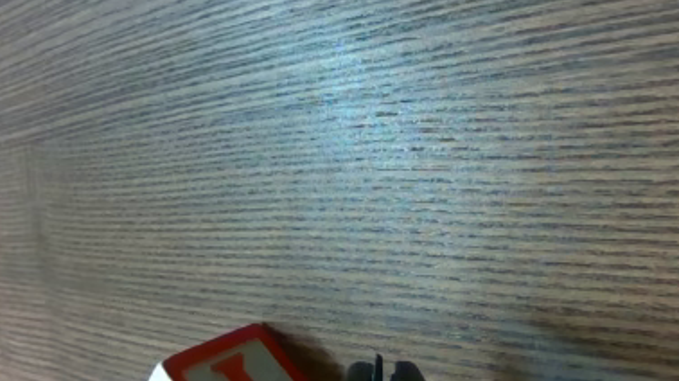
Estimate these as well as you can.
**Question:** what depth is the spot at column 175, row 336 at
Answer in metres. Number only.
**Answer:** 0.169

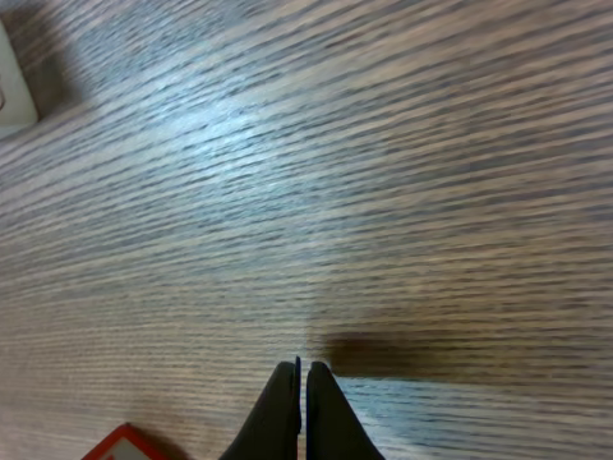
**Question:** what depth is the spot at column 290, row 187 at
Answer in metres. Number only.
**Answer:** 0.091

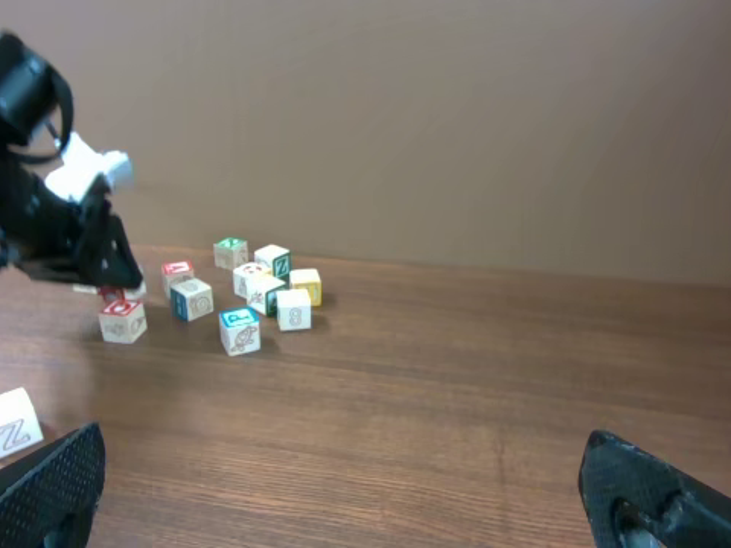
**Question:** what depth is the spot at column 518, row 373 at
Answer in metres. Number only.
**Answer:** 0.432

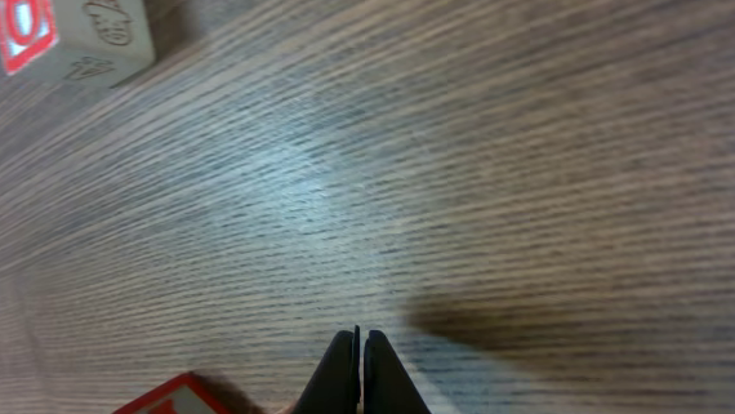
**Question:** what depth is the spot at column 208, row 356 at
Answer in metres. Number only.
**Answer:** 0.141

